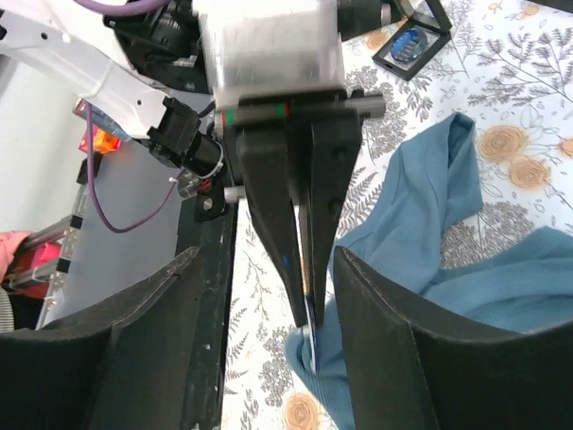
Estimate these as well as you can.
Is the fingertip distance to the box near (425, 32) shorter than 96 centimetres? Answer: Yes
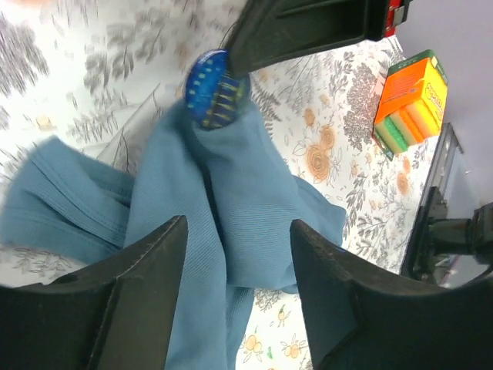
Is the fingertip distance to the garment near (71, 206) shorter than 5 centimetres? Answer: No
